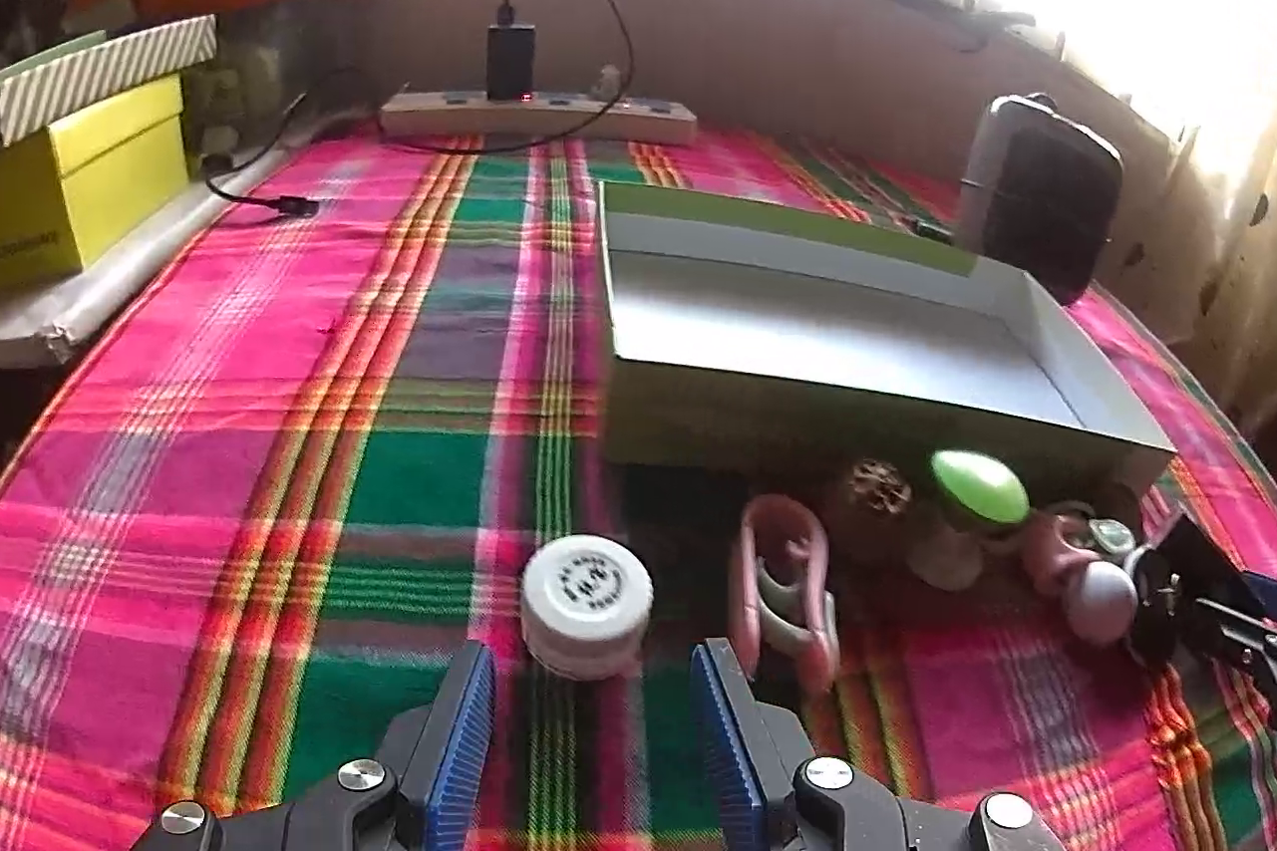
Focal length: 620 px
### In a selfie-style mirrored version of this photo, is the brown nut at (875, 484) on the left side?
yes

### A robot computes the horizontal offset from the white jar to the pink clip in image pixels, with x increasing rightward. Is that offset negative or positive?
positive

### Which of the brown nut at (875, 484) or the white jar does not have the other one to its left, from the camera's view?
the white jar

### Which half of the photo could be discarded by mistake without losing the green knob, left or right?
left

